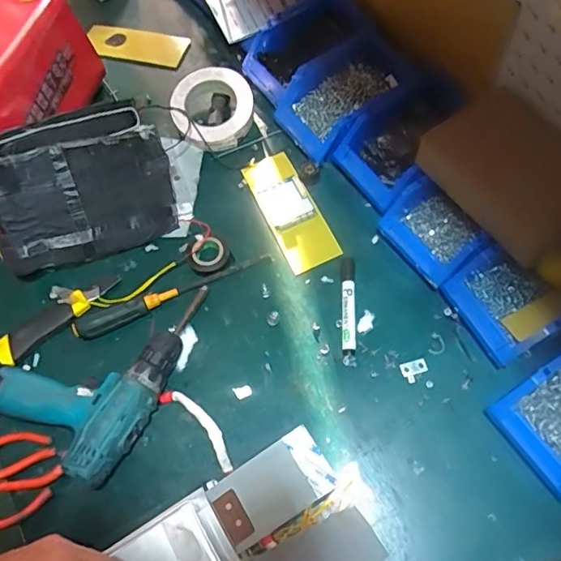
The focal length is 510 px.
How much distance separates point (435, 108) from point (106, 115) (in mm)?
456

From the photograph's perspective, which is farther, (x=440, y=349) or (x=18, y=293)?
(x=18, y=293)

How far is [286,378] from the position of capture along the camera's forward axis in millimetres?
617

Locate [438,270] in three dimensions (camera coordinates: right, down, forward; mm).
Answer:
(194, -12, 629)

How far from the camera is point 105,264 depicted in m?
0.703

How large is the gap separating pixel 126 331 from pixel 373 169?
39.8 cm

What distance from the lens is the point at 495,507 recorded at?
1.764 feet

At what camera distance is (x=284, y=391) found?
2.004 feet

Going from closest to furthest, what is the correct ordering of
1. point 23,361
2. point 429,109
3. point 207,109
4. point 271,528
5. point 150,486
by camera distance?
point 271,528 < point 150,486 < point 23,361 < point 429,109 < point 207,109

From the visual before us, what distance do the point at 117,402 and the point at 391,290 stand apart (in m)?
0.359

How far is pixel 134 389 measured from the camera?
0.573 metres

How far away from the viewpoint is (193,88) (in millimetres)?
780

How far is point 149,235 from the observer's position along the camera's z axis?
2.316 ft

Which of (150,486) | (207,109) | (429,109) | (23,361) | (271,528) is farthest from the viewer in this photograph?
(207,109)

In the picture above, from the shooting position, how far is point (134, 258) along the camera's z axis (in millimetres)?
705

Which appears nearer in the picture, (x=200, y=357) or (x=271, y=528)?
(x=271, y=528)

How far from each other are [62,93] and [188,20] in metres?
0.317

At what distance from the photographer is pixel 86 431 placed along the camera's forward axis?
1.795 feet

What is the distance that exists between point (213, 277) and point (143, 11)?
594 mm

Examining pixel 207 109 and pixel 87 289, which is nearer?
pixel 87 289

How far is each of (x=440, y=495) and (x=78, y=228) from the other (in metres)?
0.531

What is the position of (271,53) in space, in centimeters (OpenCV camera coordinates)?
(-1.5, -36.1, 81.6)

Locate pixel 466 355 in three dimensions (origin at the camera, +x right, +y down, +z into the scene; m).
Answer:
(0.222, 0.089, 0.610)
